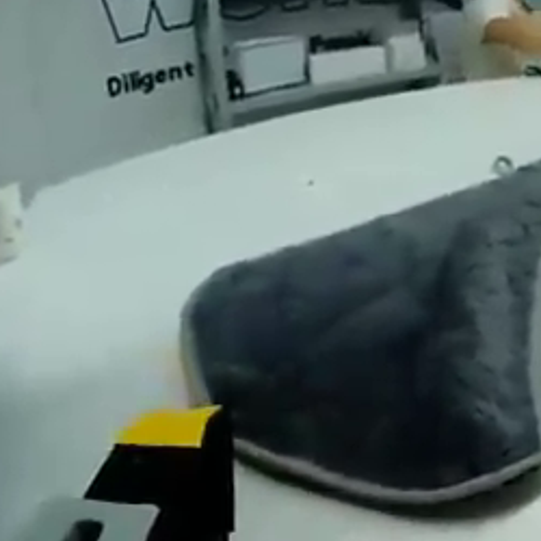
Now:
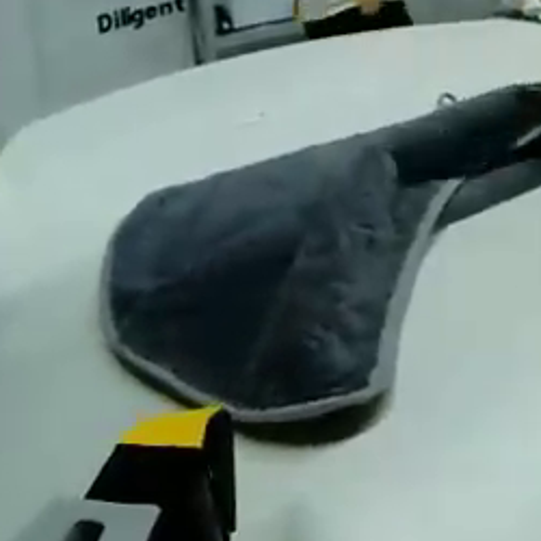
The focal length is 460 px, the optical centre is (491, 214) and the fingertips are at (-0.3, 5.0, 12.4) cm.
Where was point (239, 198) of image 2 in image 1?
[320, 273]
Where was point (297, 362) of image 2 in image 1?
[473, 437]
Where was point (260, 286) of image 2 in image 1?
[388, 362]
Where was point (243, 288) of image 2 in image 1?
[372, 367]
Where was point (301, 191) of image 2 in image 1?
[388, 264]
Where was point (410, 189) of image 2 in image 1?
[514, 253]
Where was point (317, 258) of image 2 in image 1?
[453, 329]
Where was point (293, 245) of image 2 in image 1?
[418, 318]
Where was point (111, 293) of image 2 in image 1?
[201, 376]
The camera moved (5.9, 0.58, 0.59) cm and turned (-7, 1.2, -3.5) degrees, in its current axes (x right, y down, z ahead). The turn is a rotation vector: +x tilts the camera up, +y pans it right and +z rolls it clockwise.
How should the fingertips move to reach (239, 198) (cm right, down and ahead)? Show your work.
Same point in image 1: (320, 273)
Lens distortion: too large to triangulate
Depth ≈ 29.7 cm
Right of the camera ≈ -18.3 cm
Down from the camera ≈ -1.2 cm
From the fingertips = (right, down, depth) - fingertips = (-18.3, -1.2, 29.7) - (-0.3, 5.0, 12.4) = (-18.0, -6.2, 17.3) cm
Is that point where the fingertips would close? no
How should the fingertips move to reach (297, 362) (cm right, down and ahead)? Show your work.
Same point in image 1: (473, 437)
Lens distortion: too large to triangulate
Depth ≈ 16.5 cm
Right of the camera ≈ -7.8 cm
Down from the camera ≈ 5.9 cm
From the fingertips = (right, down, depth) - fingertips = (-7.8, 5.9, 16.5) - (-0.3, 5.0, 12.4) = (-7.5, 0.9, 4.1) cm
Is that point where the fingertips would close? no
